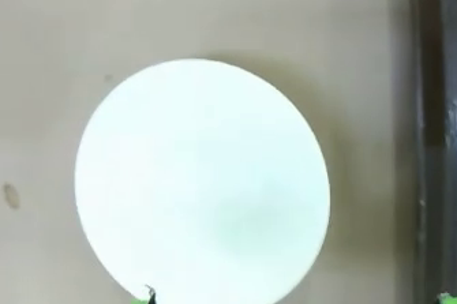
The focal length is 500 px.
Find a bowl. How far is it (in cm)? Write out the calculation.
Location: (203, 190)
Endpoints: (107, 95), (296, 284)
Span in pixels = sqrt((296 - 107)^2 + (284 - 95)^2) = 267 px
Real span: about 11.5 cm
Depth = focal length * real span / span in pixels = 500 * 11.5 / 267 = 21.5 cm
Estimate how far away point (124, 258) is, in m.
0.22
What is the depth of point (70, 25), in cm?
25.0
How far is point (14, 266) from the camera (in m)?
0.28
